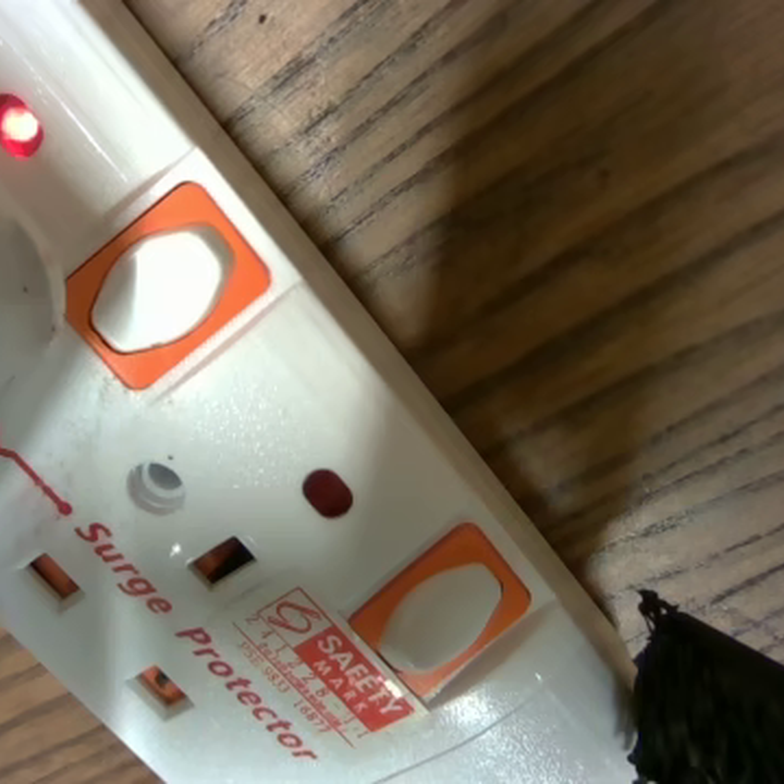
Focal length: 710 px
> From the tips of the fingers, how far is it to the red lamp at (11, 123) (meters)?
approx. 0.073 m
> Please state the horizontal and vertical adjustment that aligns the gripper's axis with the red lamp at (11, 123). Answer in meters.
0.031 m to the left; 0.066 m up
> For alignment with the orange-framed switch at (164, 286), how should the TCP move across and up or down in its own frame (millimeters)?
16 mm to the left; 48 mm up
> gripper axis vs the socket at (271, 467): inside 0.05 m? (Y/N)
Y
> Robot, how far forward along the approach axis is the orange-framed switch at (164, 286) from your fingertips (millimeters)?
approx. 6 mm
